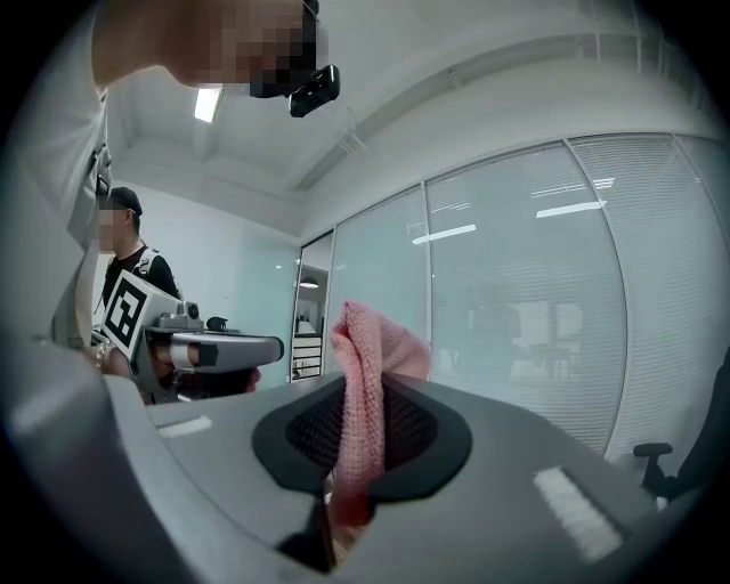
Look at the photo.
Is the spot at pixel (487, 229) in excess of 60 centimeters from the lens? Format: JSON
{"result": true}

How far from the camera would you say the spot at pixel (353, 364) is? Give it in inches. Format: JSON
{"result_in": 3.7}

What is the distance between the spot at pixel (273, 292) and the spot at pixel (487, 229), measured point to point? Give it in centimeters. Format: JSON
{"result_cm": 248.2}

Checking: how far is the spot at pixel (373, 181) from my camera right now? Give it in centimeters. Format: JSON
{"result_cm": 161.9}

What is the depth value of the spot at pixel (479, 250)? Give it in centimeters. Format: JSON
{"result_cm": 87.8}

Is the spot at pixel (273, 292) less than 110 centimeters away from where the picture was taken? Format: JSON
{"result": false}

